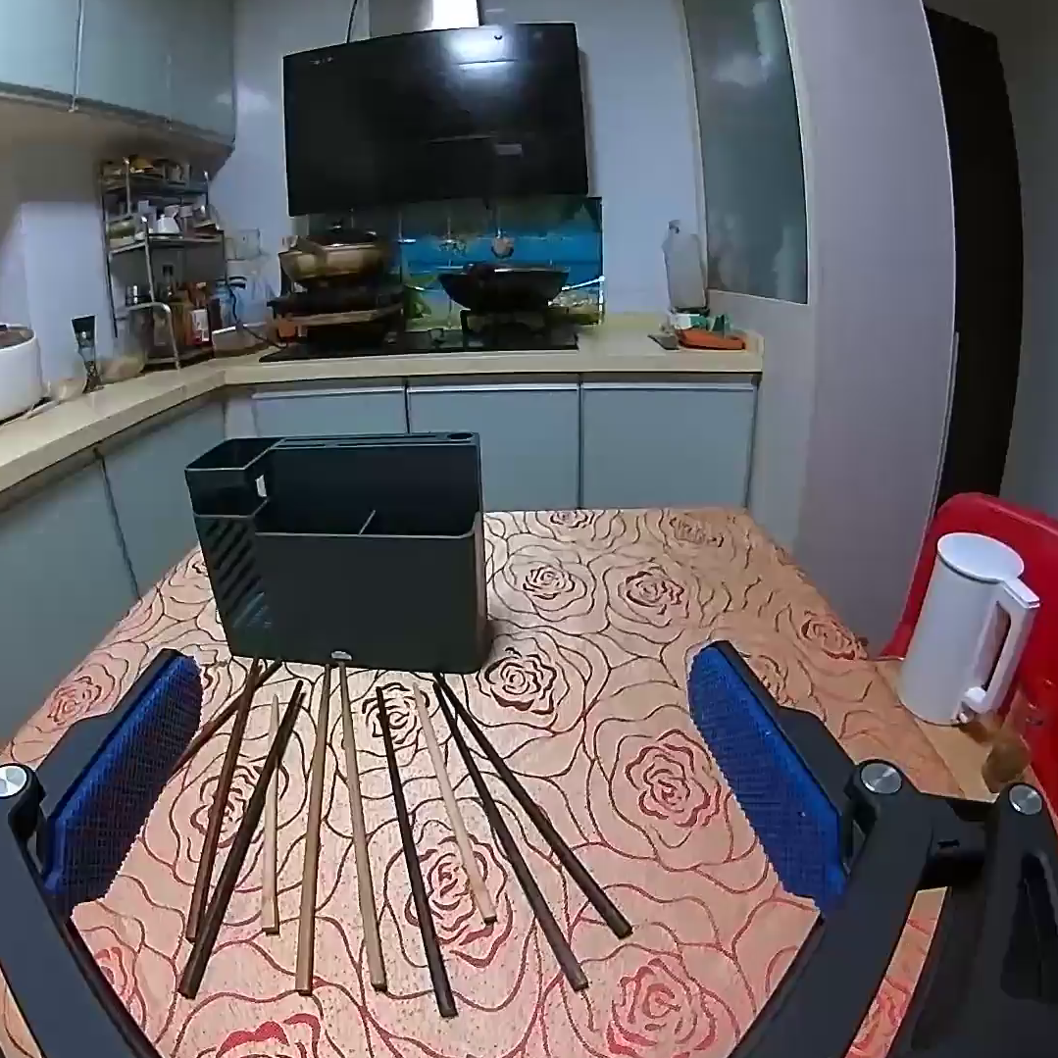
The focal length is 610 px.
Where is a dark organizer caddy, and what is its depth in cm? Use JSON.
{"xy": [339, 544], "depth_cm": 40.6}
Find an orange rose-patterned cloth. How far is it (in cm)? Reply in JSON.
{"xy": [606, 606], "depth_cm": 50.3}
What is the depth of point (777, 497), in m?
1.05
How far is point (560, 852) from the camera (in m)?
0.27
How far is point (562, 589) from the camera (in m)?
0.53
